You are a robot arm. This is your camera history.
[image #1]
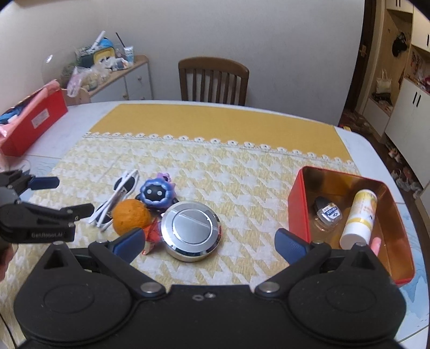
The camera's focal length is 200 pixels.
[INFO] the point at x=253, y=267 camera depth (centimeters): 23.0
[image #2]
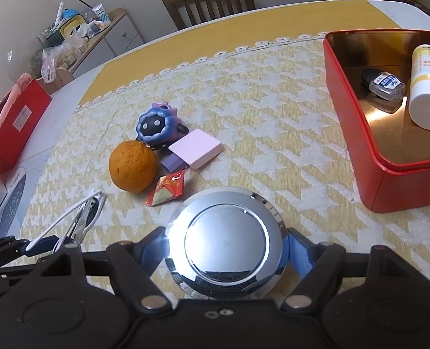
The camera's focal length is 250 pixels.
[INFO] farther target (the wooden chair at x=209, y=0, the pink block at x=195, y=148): wooden chair
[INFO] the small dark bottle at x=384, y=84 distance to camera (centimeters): 19.4
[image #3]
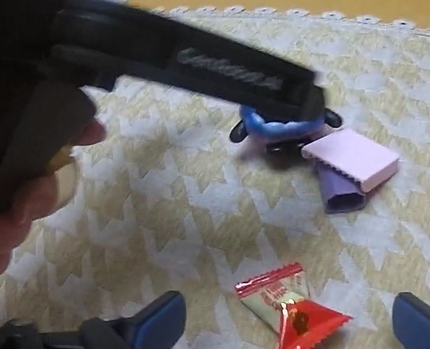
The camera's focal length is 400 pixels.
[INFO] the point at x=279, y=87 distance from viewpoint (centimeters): 12.8
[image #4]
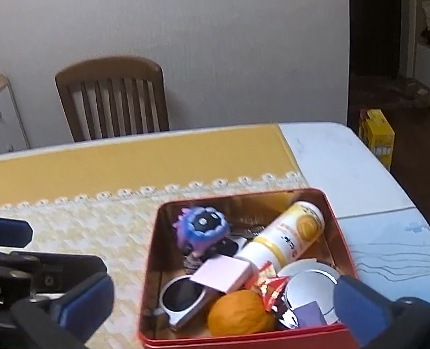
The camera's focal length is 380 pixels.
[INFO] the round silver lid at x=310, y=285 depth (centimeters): 30.1
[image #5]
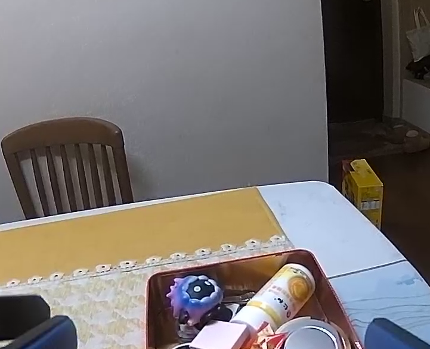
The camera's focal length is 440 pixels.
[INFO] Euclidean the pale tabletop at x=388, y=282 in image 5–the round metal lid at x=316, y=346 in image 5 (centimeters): 17.8
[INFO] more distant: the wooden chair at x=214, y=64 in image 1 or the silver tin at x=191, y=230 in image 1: wooden chair
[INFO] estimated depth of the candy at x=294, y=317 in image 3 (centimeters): 15.5
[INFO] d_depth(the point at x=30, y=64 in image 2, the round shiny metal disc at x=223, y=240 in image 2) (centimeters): 59.6
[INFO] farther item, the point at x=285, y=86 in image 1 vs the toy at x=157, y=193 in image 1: point at x=285, y=86 in image 1
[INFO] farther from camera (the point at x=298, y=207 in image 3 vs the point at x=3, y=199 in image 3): point at x=298, y=207 in image 3
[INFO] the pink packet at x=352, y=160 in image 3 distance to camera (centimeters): 20.7
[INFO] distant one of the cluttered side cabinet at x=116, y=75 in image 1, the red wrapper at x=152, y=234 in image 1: cluttered side cabinet
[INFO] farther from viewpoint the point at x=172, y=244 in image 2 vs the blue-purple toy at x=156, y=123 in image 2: blue-purple toy at x=156, y=123 in image 2
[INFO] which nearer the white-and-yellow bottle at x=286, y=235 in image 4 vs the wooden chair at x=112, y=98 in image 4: white-and-yellow bottle
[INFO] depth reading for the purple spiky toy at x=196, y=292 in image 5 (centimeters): 40.5
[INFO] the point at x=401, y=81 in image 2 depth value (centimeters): 19.0
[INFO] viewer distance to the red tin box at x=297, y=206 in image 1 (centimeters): 24.7
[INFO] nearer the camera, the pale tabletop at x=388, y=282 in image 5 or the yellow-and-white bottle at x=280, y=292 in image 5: yellow-and-white bottle
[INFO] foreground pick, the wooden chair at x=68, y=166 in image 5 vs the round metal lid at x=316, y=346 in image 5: round metal lid
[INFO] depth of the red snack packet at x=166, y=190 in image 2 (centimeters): 22.5
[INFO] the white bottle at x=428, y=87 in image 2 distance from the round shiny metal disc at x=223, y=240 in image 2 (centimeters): 21.1
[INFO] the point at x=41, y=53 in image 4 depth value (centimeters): 120.5
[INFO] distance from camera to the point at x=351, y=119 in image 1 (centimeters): 211.1
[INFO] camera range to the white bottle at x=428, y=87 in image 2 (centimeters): 14.1
